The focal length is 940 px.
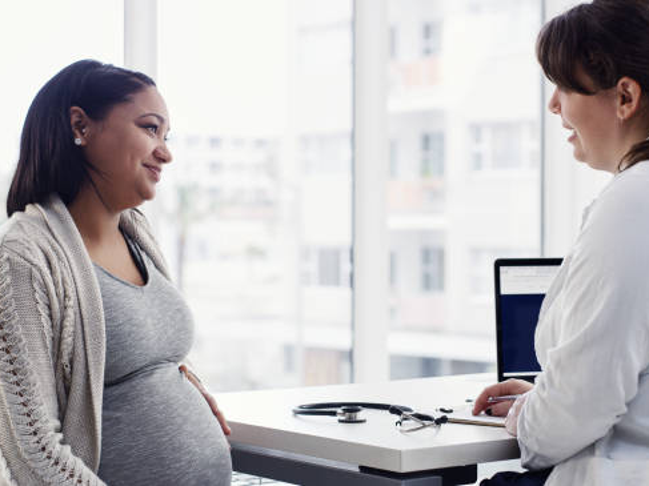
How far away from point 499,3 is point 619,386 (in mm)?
2287

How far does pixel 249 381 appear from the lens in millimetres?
2883

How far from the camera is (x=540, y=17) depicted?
342 cm

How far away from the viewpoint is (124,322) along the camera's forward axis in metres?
1.67

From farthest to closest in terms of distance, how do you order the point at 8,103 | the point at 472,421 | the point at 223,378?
the point at 223,378, the point at 8,103, the point at 472,421

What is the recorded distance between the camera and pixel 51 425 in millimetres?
1485

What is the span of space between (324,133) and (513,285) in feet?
3.54

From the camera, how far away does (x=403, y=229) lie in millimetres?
3119

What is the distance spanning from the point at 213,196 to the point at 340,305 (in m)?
0.56

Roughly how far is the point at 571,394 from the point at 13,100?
162cm

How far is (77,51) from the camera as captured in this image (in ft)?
8.03

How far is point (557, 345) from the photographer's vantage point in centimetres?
143

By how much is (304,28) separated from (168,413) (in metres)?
1.61

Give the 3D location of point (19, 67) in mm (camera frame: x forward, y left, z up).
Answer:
(2370, 774, 446)

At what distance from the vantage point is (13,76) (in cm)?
236

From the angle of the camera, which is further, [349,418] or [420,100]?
[420,100]

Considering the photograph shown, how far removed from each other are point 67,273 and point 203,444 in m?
0.41

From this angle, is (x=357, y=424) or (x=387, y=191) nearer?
(x=357, y=424)

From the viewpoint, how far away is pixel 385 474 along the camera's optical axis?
5.09 ft

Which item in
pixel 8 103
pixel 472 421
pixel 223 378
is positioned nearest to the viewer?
pixel 472 421

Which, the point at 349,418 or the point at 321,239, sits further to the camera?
the point at 321,239

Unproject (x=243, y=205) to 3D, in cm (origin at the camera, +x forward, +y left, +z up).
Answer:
(285, 25, 11)

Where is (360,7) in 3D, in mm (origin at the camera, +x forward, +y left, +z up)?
(2985, -115, 751)
